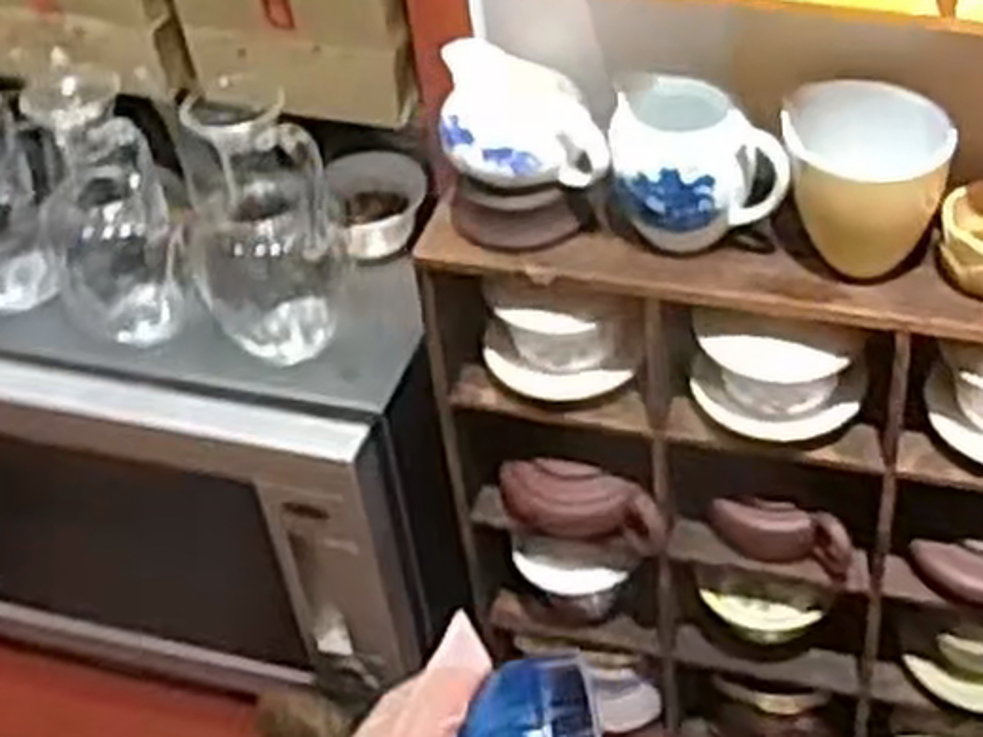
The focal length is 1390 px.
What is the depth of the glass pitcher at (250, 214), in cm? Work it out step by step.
Edges: (243, 96), (277, 369)
True size ≈ 16.1 cm
Size in the image = sqrt((277 - 243)^2 + (369 - 96)^2) = 275 px
Depth = focal length * true size / size in the image = 1390 * 16.1 / 275 = 81.4 cm
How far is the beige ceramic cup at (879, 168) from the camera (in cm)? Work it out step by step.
Edges: (868, 80), (868, 282)
True size ≈ 10.0 cm
Size in the image = 282 - 80 = 202 px
Depth = focal length * true size / size in the image = 1390 * 10.0 / 202 = 68.8 cm
